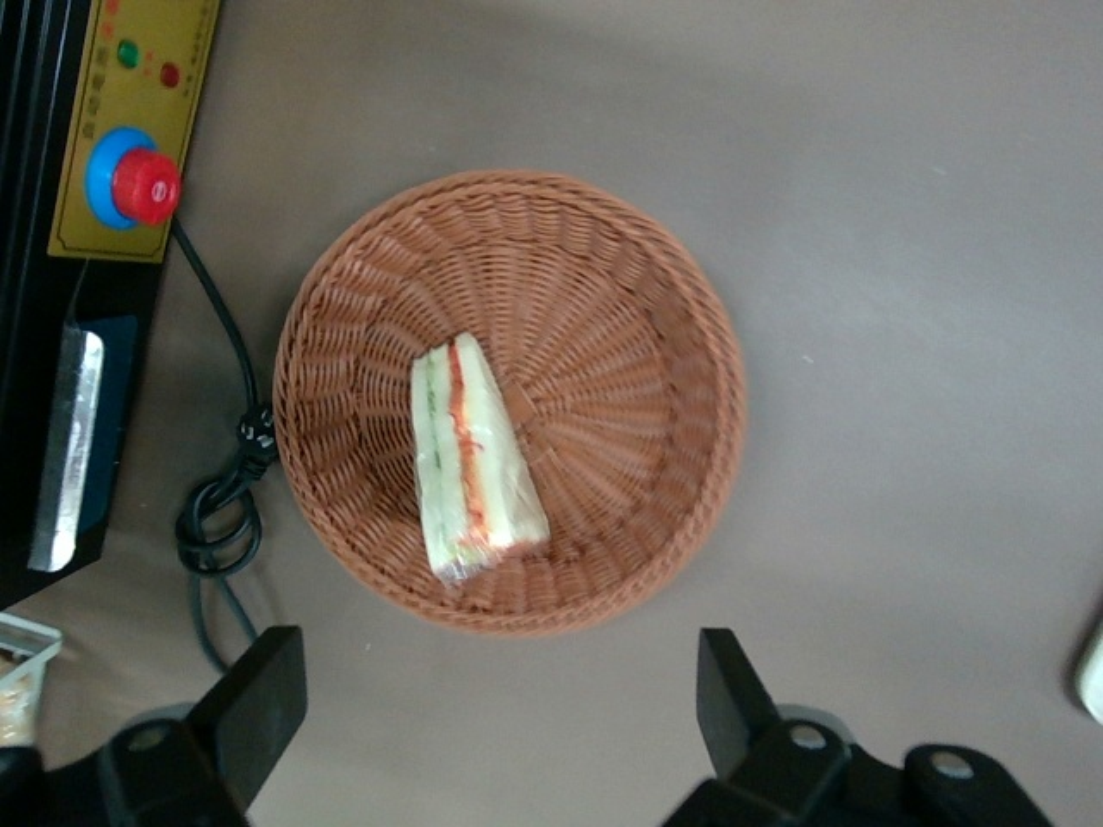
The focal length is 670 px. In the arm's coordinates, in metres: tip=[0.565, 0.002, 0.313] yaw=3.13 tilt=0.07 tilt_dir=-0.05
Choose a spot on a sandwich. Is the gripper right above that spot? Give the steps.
Sandwich: pixel (474, 455)
Going straight down, the gripper lands at: (566, 429)
Offset right in the image ~ -0.049 m
Offset up in the image ~ -0.002 m
Image right, in the arm's axes = (cos(yaw), sin(yaw)) = (cos(3.13), sin(3.13)) = (-1.000, 0.012)
Image up, in the arm's axes = (-sin(yaw), cos(yaw)) = (-0.012, -1.000)
Move = offset right * image right + offset up * image up = -0.049 * (-1.000, 0.012) + (-0.002) * (-0.012, -1.000) = (0.049, 0.001) m
Goal = tip + move = (0.565, 0.002) + (0.049, 0.001) = (0.614, 0.003) m
Length of the move = sqrt(0.049**2 + 0.001**2) = 0.049 m
Lined up (within 0.02 m)? 0.049 >= 0.02, so no
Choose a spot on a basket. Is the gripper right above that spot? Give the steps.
Basket: pixel (638, 345)
Going straight down, the gripper lands at: (566, 429)
Offset right in the image ~ 0.047 m
Offset up in the image ~ 0.056 m
Image right, in the arm's axes = (cos(yaw), sin(yaw)) = (cos(3.13), sin(3.13)) = (-1.000, 0.012)
Image up, in the arm's axes = (-sin(yaw), cos(yaw)) = (-0.012, -1.000)
Move = offset right * image right + offset up * image up = 0.047 * (-1.000, 0.012) + 0.056 * (-0.012, -1.000) = (-0.048, -0.055) m
Goal = tip + move = (0.565, 0.002) + (-0.048, -0.055) = (0.517, -0.053) m
Length of the move = sqrt((-0.048)**2 + (-0.055)**2) = 0.073 m
Lined up (within 0.02 m)? 0.073 >= 0.02, so no
